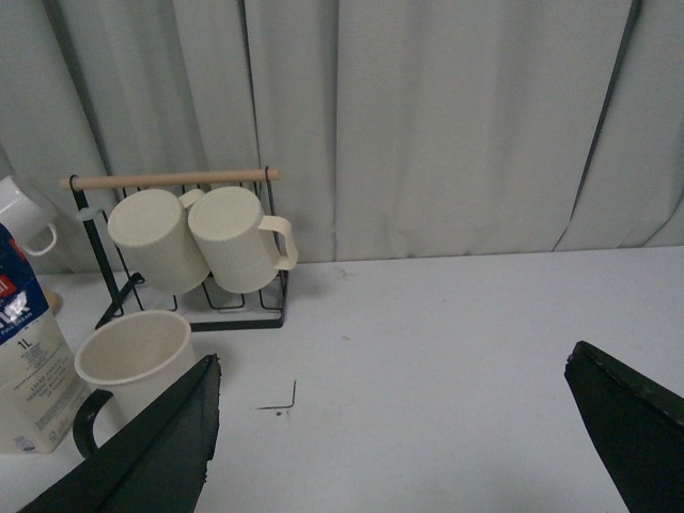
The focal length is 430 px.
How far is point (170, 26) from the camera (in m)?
0.446
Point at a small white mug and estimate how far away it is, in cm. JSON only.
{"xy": [141, 352], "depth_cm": 41.4}
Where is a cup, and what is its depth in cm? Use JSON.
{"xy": [231, 229], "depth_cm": 41.8}
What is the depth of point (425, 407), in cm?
41.3
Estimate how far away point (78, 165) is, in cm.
52.5
